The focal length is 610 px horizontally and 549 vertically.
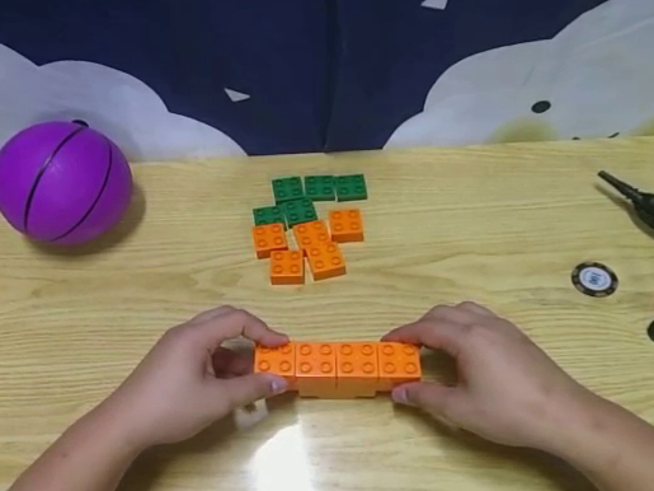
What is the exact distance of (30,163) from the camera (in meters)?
0.524

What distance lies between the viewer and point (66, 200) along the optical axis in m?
0.530

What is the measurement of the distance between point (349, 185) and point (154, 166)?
221mm

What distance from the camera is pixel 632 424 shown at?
397 mm

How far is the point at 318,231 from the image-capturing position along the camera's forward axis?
0.594 m

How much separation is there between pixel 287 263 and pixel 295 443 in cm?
18.0

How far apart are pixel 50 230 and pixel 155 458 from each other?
245 millimetres

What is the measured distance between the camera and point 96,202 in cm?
54.9

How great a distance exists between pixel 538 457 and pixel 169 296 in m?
0.353

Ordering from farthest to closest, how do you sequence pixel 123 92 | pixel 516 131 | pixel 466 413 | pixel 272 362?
pixel 516 131, pixel 123 92, pixel 272 362, pixel 466 413

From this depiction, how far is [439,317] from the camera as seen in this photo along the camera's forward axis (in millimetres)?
465

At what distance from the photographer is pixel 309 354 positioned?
1.541 feet

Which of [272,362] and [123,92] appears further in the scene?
[123,92]

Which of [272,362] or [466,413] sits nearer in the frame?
[466,413]

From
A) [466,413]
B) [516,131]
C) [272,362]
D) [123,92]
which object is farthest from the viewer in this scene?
[516,131]

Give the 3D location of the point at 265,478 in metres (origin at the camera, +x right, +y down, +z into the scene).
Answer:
(-0.050, 0.207, 0.481)

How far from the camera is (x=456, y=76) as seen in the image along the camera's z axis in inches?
23.97

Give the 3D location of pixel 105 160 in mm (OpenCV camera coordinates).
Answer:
(-205, -87, 548)

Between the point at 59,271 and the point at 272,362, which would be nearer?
the point at 272,362

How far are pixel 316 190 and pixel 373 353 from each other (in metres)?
0.235

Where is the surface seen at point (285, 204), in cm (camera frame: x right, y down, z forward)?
(-4.4, -4.6, 62.5)

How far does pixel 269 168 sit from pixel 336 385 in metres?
0.290

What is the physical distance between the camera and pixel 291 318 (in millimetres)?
563
